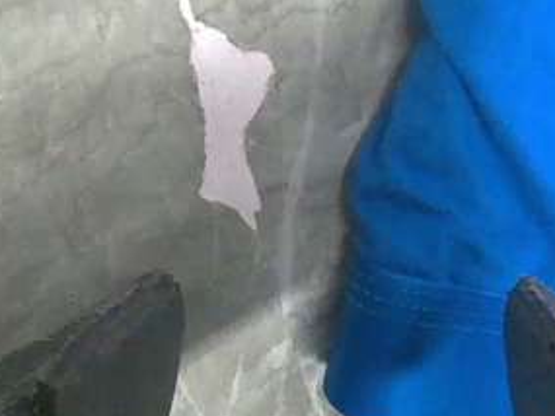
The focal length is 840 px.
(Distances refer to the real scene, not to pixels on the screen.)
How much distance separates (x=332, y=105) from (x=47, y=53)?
0.178 ft

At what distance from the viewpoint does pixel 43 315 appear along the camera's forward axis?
14.8 cm

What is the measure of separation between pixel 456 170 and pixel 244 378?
6.0 cm

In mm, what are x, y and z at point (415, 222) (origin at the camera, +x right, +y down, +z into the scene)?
(26, 3, 156)

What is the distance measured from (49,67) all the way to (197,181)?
3.3cm

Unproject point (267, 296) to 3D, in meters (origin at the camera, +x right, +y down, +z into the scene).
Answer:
(-0.001, 0.017, 0.169)

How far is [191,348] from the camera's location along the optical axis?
0.537ft

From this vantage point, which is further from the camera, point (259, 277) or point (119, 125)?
point (259, 277)

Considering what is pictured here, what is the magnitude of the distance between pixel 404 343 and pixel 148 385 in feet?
0.16

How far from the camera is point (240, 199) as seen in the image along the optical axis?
0.16 metres

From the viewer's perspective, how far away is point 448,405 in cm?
16.2

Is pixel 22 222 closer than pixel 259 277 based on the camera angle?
Yes

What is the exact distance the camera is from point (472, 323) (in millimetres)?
158

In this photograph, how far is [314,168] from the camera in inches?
6.51

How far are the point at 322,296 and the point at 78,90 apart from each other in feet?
0.22

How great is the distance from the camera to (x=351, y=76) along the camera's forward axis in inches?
6.42

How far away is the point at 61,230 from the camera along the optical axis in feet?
0.47

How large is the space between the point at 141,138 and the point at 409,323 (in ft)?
0.19

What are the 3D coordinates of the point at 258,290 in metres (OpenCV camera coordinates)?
(-0.003, 0.016, 0.167)

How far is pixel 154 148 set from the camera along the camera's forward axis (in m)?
0.15
